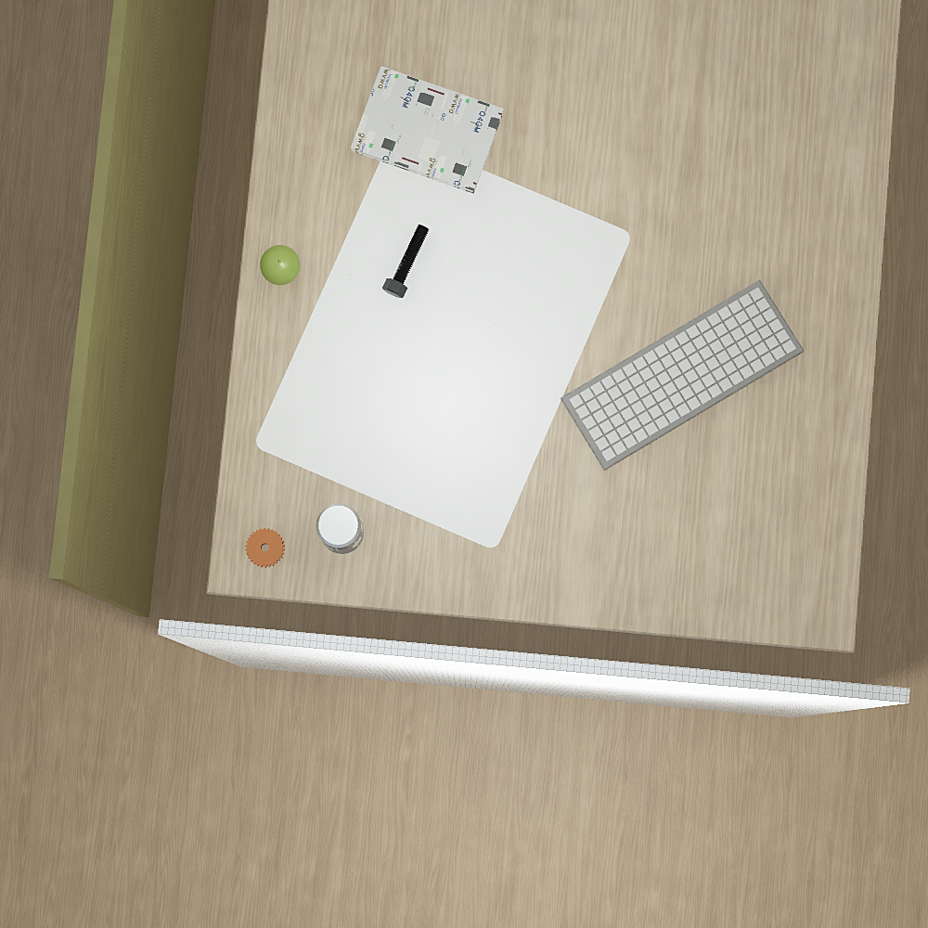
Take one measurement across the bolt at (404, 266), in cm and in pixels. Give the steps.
Actual size ≈ 12.0 cm
Endpoints: (391, 294), (425, 226)
Size in the image = sqrt((425 - 391)^2 + (294 - 226)^2) = 76 px
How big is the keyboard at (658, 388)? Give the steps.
Actual size ≈ 35.7 cm
Endpoints: (582, 434), (781, 315)
Size in the image = sqrt((781 - 582)^2 + (434 - 315)^2) = 232 px
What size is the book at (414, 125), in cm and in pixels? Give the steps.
Actual size ≈ 20.2 cm
Endpoints: (366, 108), (489, 151)
Size in the image = sqrt((489 - 366)^2 + (151 - 108)^2) = 130 px
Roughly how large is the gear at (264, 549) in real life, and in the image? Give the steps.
Actual size ≈ 5.8 cm
Endpoints: (264, 528), (264, 566)
Size in the image = 566 - 528 = 38 px
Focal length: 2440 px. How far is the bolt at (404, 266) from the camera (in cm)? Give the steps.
Depth = focal length * actual size / size in the image = 2440 * 12.0 / 76 = 385.3 cm
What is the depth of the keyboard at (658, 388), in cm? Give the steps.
Depth = focal length * actual size / size in the image = 2440 * 35.7 / 232 = 375.5 cm
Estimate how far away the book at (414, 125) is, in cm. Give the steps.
Depth = focal length * actual size / size in the image = 2440 * 20.2 / 130 = 379.1 cm
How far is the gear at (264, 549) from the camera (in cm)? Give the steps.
Depth = focal length * actual size / size in the image = 2440 * 5.8 / 38 = 372.4 cm
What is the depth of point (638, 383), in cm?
372.4
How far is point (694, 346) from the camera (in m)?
3.733
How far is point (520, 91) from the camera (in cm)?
379.8
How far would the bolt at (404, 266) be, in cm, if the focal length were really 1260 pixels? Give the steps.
Depth = focal length * actual size / size in the image = 1260 * 12.0 / 76 = 198.9 cm
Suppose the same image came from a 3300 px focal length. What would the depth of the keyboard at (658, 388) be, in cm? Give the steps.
Depth = focal length * actual size / size in the image = 3300 * 35.7 / 232 = 507.8 cm
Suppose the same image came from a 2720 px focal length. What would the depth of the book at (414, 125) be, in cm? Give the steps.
Depth = focal length * actual size / size in the image = 2720 * 20.2 / 130 = 422.6 cm
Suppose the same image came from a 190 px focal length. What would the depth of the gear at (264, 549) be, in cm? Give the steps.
Depth = focal length * actual size / size in the image = 190 * 5.8 / 38 = 29.0 cm
